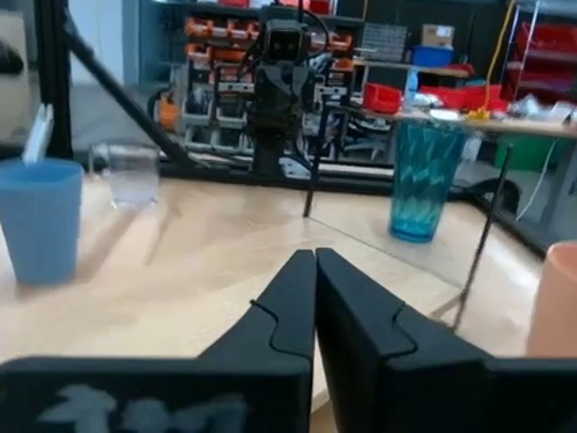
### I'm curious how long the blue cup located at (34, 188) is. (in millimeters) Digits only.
119

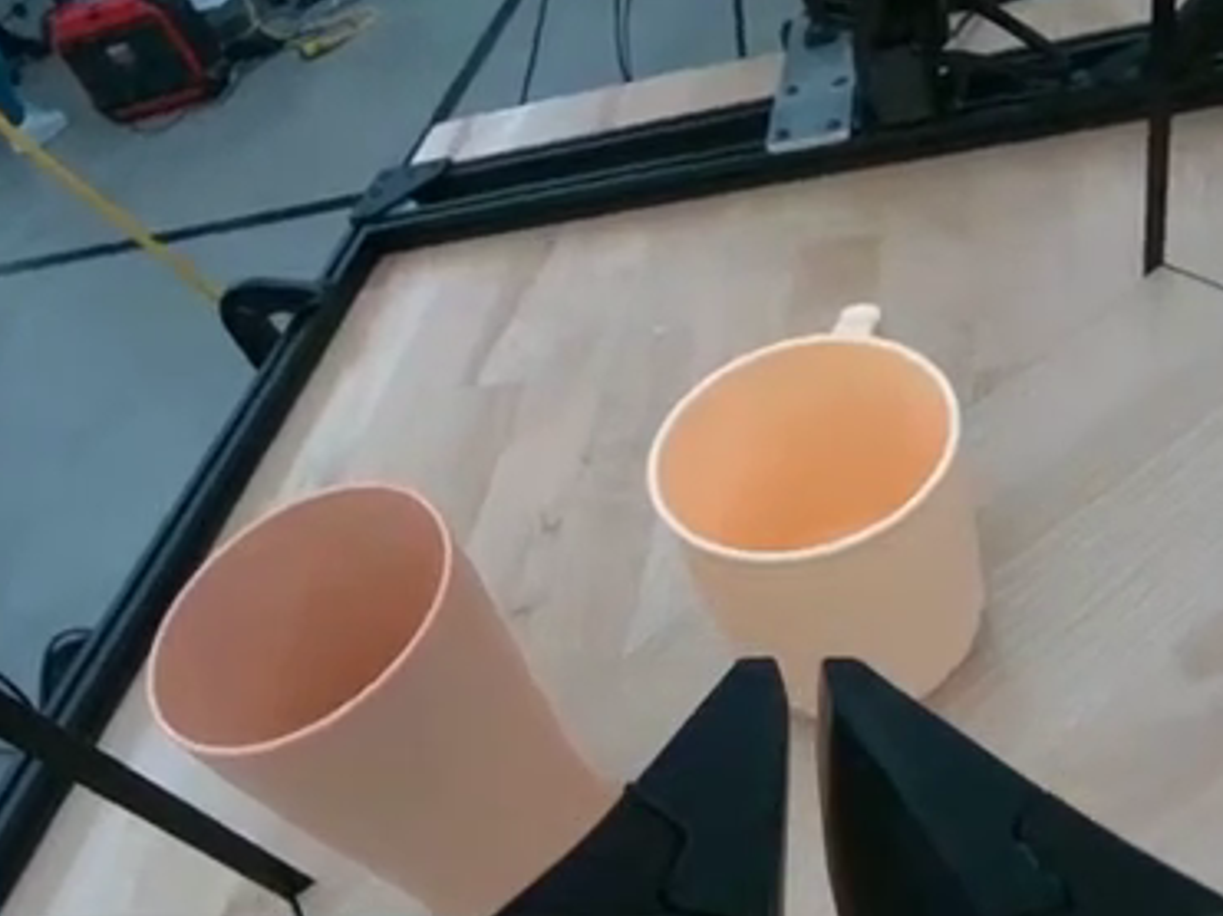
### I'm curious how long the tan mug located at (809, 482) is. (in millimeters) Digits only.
114

